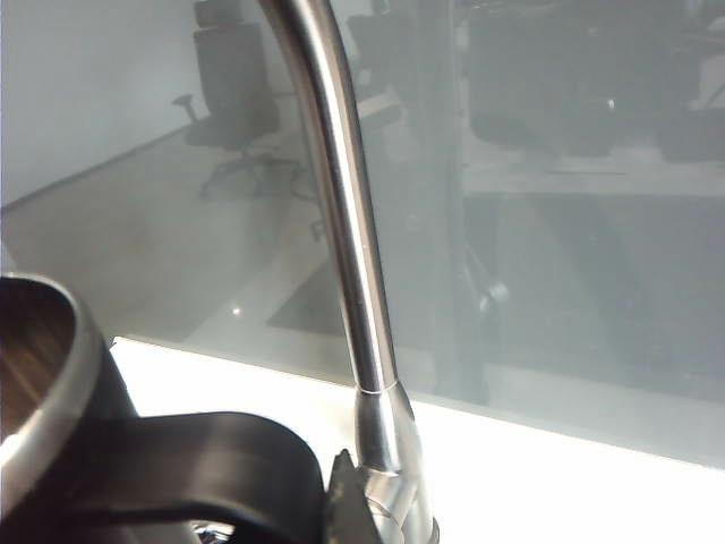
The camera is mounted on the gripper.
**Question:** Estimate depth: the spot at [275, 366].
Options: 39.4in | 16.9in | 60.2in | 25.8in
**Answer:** 16.9in

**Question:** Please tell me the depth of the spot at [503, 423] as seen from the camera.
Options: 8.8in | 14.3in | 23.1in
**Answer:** 14.3in

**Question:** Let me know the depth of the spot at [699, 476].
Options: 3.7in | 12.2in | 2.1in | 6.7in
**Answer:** 12.2in

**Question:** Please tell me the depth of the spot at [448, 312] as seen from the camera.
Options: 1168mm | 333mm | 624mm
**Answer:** 333mm

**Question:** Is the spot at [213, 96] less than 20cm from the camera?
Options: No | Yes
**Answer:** No

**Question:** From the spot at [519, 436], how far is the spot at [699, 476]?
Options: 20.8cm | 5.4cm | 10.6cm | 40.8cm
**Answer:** 10.6cm

